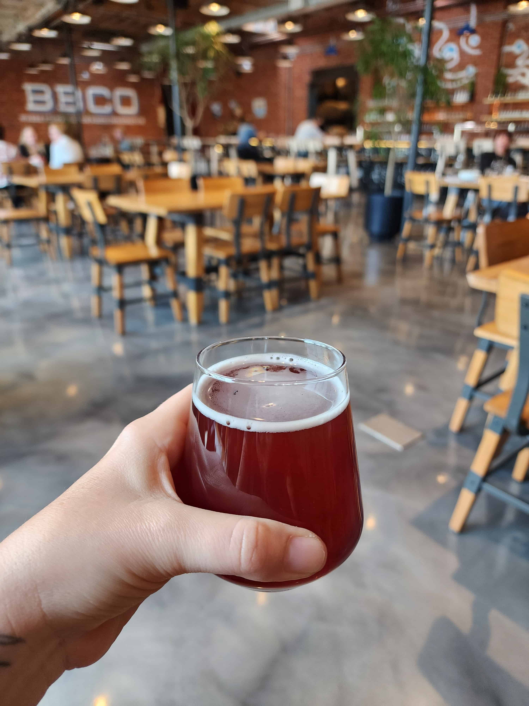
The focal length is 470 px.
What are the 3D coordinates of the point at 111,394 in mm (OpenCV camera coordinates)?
(-886, 238, 2697)

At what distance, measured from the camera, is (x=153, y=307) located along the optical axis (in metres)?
4.10

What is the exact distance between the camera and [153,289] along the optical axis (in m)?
3.99

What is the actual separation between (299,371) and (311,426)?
0.43ft

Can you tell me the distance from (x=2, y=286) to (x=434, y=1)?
22.0 ft

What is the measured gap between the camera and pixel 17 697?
55cm

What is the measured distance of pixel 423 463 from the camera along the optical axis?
211 centimetres

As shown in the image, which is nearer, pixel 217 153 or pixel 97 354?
pixel 97 354

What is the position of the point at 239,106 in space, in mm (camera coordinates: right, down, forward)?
(-947, -9206, 17469)

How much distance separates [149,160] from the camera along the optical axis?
34.3ft

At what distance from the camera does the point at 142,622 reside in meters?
1.40

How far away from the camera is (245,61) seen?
53.3 ft

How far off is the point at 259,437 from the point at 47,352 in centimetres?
318

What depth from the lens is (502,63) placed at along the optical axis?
36.5ft

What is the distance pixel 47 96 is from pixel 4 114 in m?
1.50

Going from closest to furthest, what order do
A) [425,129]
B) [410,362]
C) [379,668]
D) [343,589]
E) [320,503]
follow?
[320,503] → [379,668] → [343,589] → [410,362] → [425,129]

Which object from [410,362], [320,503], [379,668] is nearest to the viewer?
[320,503]

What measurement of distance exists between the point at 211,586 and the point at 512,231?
2117mm

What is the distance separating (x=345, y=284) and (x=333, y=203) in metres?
5.00

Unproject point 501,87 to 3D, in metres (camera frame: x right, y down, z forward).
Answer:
(5.65, -6.33, 11.13)

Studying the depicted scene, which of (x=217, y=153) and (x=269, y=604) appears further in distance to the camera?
(x=217, y=153)

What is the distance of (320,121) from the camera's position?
527 inches

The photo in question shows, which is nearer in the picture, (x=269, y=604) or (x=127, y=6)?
(x=269, y=604)
